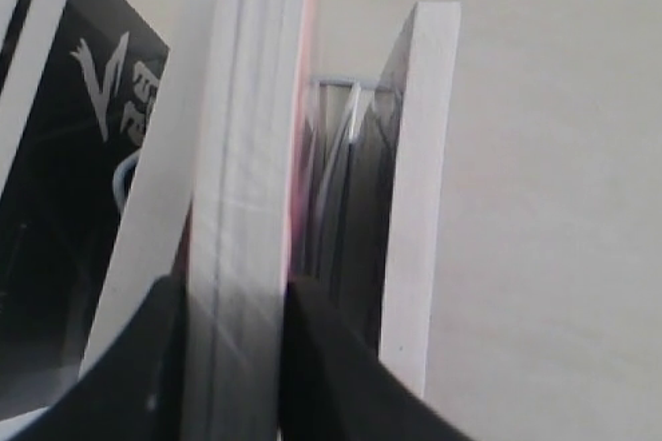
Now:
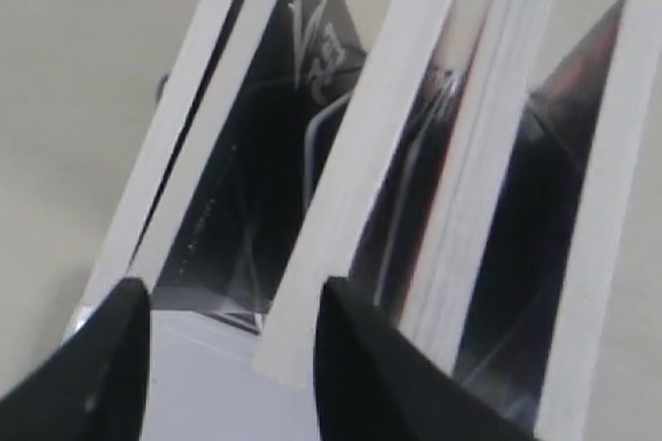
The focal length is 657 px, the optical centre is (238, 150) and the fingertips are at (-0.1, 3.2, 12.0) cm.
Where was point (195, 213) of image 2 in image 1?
out of view
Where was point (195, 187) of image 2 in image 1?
out of view
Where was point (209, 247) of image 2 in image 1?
[17, 338]
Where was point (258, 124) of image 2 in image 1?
[55, 191]
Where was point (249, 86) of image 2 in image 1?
[26, 147]
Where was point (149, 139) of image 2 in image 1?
out of view
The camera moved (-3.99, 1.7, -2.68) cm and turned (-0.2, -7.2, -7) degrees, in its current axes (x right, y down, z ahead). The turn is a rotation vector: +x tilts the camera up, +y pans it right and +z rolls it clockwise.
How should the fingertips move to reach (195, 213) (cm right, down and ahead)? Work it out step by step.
In image 1: out of view, so can't triangulate
Depth by eye: about 22.2 cm
Right of the camera = (x - centre x) * depth / focal length = (195 - 238) * 22.2 / 657 = -1.5 cm
Down from the camera = (y - centre y) * depth / focal length = (213 - 150) * 22.2 / 657 = 2.1 cm
From the fingertips = (right, down, depth) - fingertips = (-1.5, 2.1, 22.2) - (-0.1, 3.2, 12.0) = (-1.4, -1.1, 10.2) cm
Between the fingers? no
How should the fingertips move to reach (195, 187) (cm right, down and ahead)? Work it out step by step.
In image 1: out of view, so can't triangulate
Depth by eye: about 21.7 cm
Right of the camera = (x - centre x) * depth / focal length = (195 - 238) * 21.7 / 657 = -1.4 cm
Down from the camera = (y - centre y) * depth / focal length = (187 - 150) * 21.7 / 657 = 1.2 cm
From the fingertips = (right, down, depth) - fingertips = (-1.4, 1.2, 21.7) - (-0.1, 3.2, 12.0) = (-1.3, -2.0, 9.7) cm
Between the fingers? no
